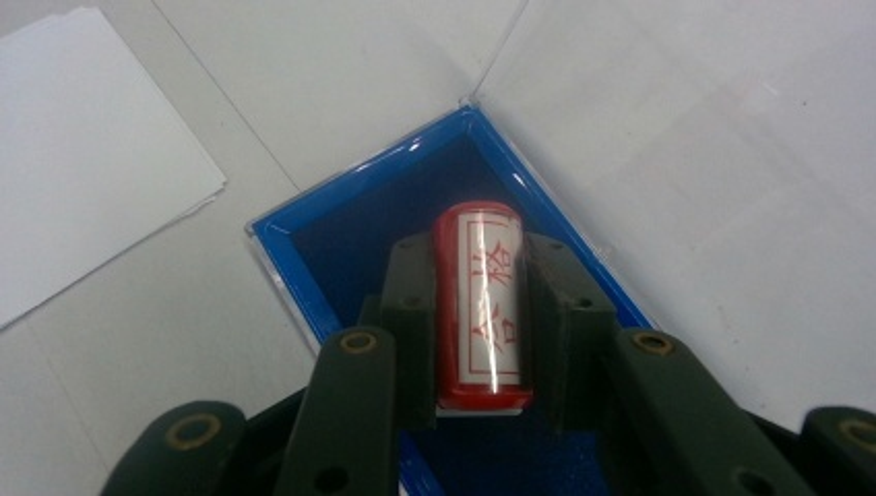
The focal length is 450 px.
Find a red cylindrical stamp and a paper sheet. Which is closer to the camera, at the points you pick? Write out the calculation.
Red cylindrical stamp: at (478, 230), depth: about 9.2 cm
Paper sheet: at (108, 168), depth: about 15.6 cm
Compare the depths: 9.2 < 15.6
Answer: red cylindrical stamp
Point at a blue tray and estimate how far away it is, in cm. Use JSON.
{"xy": [327, 236], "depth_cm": 13.6}
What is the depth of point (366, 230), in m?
0.137
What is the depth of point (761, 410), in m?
0.140
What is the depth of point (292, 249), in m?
0.134
